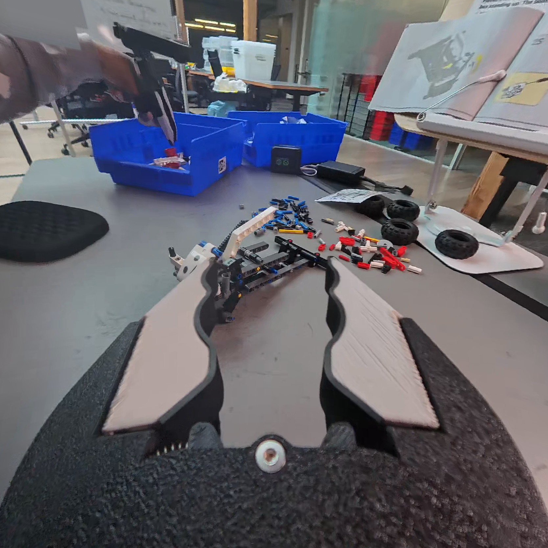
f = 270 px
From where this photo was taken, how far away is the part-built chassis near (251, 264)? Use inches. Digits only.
11.1
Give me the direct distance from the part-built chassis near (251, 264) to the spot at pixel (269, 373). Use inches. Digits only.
4.4
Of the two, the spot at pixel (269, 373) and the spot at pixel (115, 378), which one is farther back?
spot at pixel (269, 373)
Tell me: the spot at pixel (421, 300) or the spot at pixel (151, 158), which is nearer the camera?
spot at pixel (421, 300)
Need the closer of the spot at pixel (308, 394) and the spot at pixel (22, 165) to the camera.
spot at pixel (308, 394)
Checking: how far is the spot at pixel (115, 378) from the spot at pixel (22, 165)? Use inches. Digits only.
144.9
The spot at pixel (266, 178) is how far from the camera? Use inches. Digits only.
25.9
